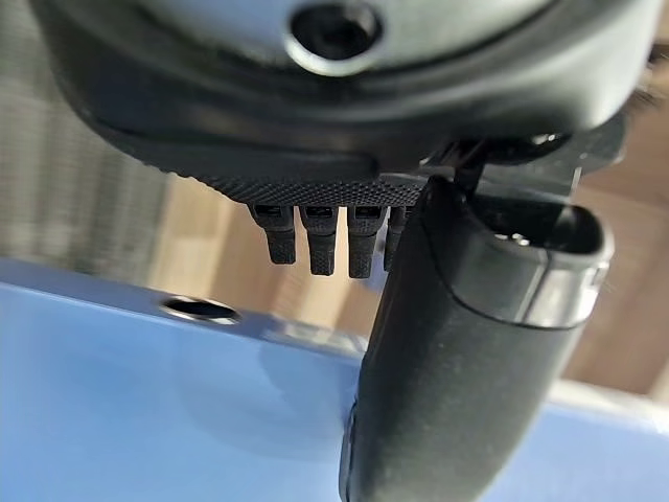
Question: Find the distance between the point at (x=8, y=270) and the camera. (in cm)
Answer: 10.3cm

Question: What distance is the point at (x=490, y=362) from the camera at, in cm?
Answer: 6.3cm

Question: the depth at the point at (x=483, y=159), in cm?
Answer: 5.7cm

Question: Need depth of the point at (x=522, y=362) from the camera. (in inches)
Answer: 2.5in

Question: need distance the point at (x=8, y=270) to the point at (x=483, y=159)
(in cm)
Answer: 14.6cm

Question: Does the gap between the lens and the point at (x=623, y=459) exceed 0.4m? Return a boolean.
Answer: False

